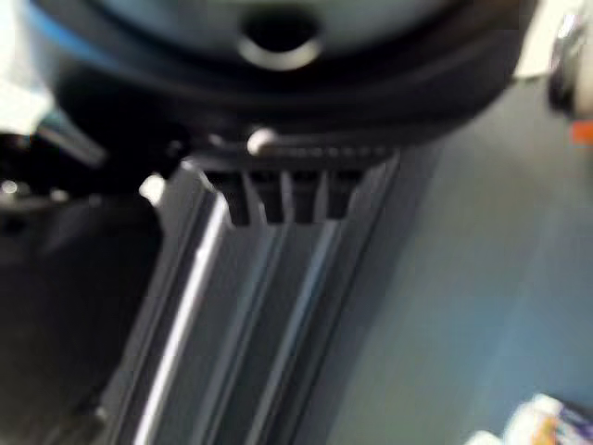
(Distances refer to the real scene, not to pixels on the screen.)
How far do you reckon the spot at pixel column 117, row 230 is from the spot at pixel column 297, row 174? 5.2cm
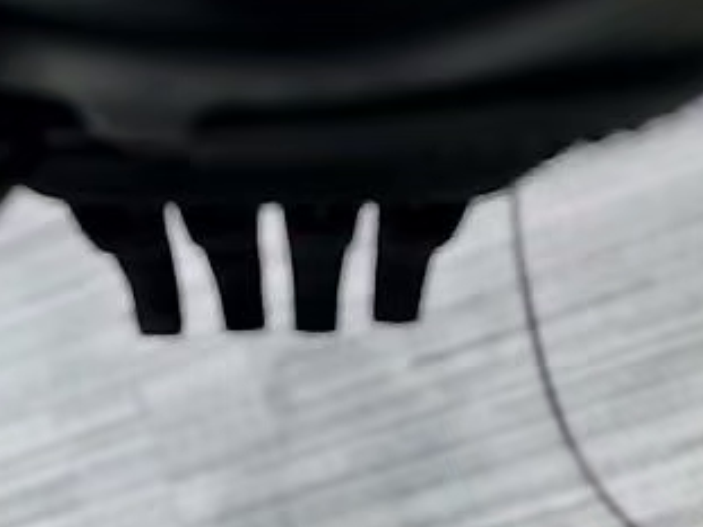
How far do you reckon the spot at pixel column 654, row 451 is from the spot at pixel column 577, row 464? 6.3cm
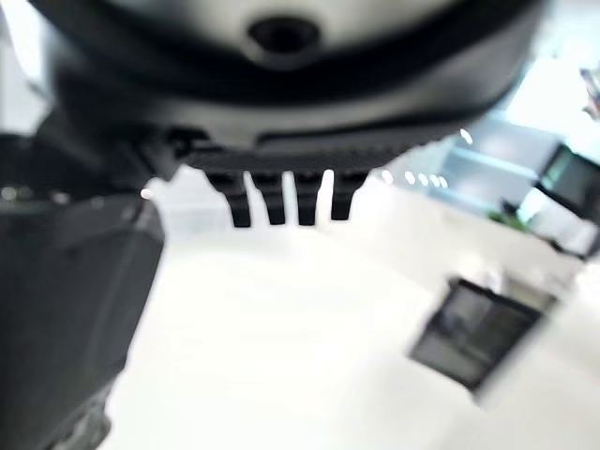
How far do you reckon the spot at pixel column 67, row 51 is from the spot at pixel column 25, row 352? 5.4cm
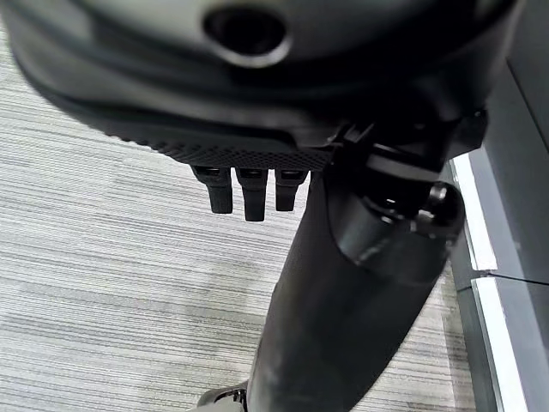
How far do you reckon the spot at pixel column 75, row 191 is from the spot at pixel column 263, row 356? 74.0cm
